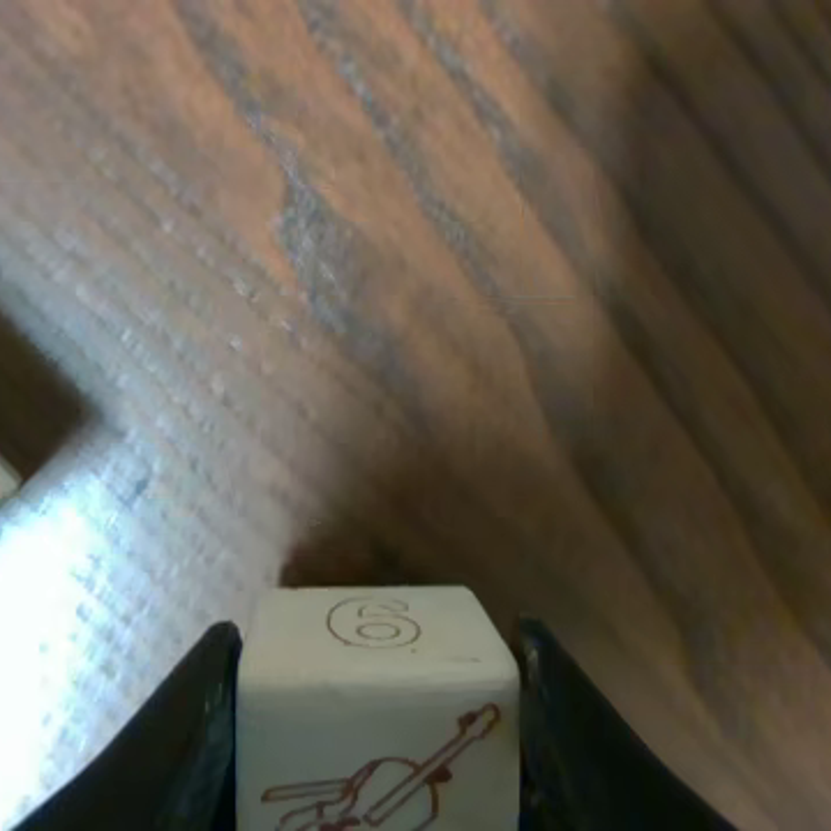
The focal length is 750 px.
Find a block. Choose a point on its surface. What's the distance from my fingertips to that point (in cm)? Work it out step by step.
Where the fingertips would meet: pixel (363, 687), depth ≈ 9.5 cm
Block: pixel (379, 682), depth ≈ 7.9 cm
Forward = object depth − fingertip depth = 7.9 − 9.5 = -1.6 cm
Right of the fingertips ≈ 0.2 cm
Down from the fingertips ≈ -0.6 cm
Total distance = √(forward² + right² + down²) = √((-1.6)² + 0.2² + (-0.6)²) = 1.7 cm
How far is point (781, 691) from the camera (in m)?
0.124
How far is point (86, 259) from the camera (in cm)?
10.6
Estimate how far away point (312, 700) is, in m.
0.078
